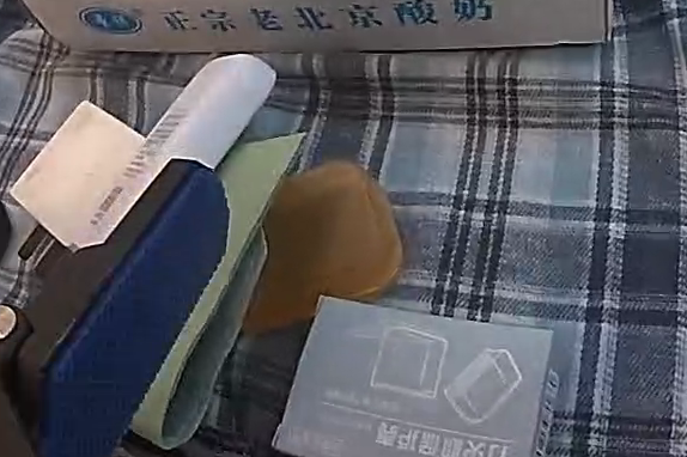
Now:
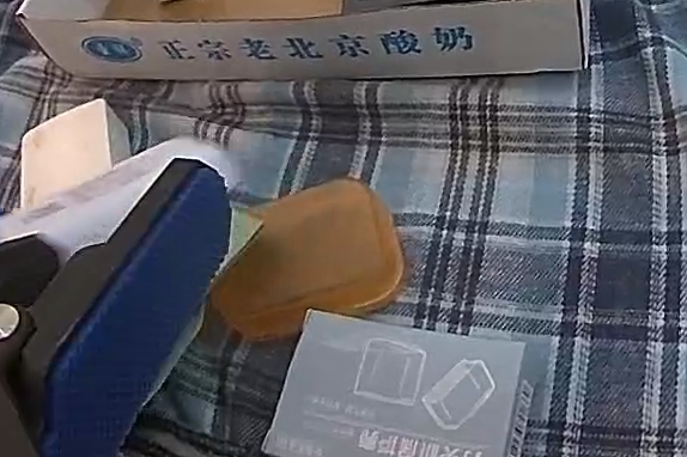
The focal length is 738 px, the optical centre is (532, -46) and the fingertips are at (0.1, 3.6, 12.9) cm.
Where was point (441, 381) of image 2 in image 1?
[464, 371]
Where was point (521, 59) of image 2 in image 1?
[541, 30]
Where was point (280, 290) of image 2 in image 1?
[289, 274]
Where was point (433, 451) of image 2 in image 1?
[456, 446]
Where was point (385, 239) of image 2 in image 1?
[401, 220]
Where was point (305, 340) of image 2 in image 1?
[317, 328]
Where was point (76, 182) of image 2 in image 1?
[72, 164]
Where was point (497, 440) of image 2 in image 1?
[523, 434]
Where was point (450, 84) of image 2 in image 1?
[467, 56]
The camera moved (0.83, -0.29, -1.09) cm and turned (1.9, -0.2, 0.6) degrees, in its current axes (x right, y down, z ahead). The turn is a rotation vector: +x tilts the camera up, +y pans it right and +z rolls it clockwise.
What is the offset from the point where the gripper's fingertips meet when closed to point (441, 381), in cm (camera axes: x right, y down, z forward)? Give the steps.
Same point in image 1: (464, 371)
Lens distortion: too large to triangulate
Depth ≈ 16.4 cm
Right of the camera ≈ -2.3 cm
Down from the camera ≈ 10.9 cm
Offset = (right, down, depth) - fingertips = (-2.3, 10.9, 16.4) - (0.1, 3.6, 12.9) = (-2.4, 7.3, 3.5) cm
Is that point where the fingertips would close? no
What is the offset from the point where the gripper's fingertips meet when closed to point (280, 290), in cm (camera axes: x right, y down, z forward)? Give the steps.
Same point in image 1: (289, 274)
Lens distortion: too large to triangulate
Depth ≈ 19.5 cm
Right of the camera ≈ -7.5 cm
Down from the camera ≈ 10.0 cm
Offset = (right, down, depth) - fingertips = (-7.5, 10.0, 19.5) - (0.1, 3.6, 12.9) = (-7.6, 6.4, 6.6) cm
Is that point where the fingertips would close? no
